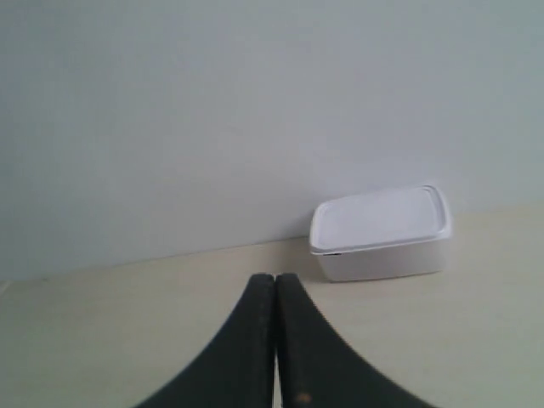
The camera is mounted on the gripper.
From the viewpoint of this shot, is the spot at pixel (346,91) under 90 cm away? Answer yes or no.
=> Yes
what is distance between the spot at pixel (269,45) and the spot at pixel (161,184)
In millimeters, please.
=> Approximately 308 mm.
